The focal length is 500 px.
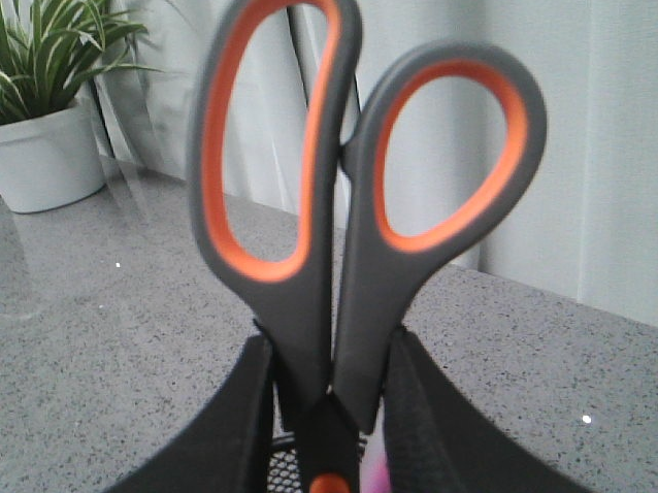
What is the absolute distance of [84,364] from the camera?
1.277ft

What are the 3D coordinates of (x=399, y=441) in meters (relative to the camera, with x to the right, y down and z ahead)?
(0.013, 0.036, 0.094)

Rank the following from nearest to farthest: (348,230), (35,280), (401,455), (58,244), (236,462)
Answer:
(236,462) < (401,455) < (348,230) < (35,280) < (58,244)

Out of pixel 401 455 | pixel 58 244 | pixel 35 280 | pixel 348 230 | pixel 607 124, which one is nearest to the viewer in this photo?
pixel 401 455

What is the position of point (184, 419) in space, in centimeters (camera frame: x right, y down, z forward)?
(-9.1, 10.9, 32.4)

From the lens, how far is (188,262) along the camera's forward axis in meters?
0.52

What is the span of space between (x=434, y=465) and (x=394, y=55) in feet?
1.23

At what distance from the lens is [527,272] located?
423 millimetres

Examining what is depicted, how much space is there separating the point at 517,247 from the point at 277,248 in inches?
9.13

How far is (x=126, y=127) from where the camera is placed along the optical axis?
82.7cm

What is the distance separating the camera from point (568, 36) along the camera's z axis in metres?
0.32

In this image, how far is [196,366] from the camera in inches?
14.50

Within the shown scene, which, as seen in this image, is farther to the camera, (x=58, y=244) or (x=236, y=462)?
(x=58, y=244)

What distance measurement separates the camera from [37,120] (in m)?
0.66

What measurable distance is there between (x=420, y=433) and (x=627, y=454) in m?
0.24

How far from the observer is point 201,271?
0.50 m

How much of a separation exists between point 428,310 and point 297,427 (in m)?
0.29

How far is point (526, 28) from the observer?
352mm

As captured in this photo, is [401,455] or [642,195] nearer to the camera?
[401,455]

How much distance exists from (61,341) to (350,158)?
39.8 centimetres

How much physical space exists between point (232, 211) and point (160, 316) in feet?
0.73

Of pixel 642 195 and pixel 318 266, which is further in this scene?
pixel 642 195

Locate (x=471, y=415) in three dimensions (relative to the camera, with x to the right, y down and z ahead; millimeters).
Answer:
(23, 27, 81)
